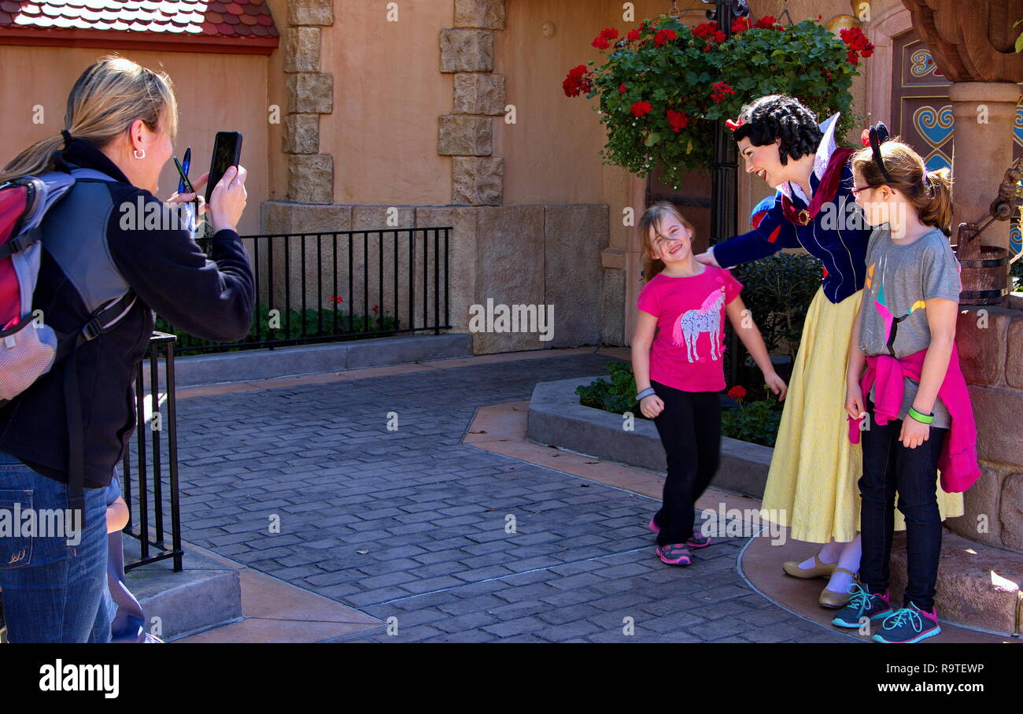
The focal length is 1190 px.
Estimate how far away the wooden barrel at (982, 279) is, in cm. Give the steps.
Endpoints: (982, 245), (982, 306)
Real span ≈ 23.5 cm
Span in the image = 306 − 245 = 61 px
Distance from the camera = focal length × real span ÷ span in the image = 1190 × 23.5 ÷ 61 = 458.4 cm
